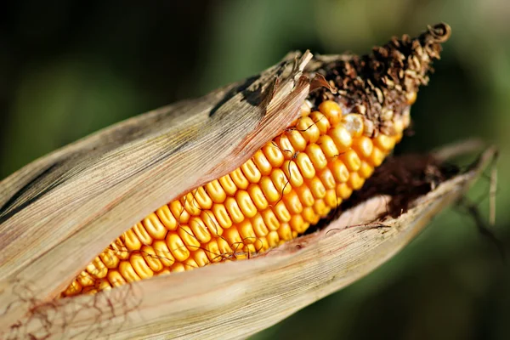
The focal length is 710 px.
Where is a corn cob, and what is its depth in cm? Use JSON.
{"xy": [280, 176], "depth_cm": 24.3}
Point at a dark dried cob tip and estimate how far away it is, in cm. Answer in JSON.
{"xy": [383, 79], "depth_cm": 25.4}
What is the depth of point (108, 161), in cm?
23.8
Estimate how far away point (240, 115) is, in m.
0.244
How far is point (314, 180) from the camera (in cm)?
24.8
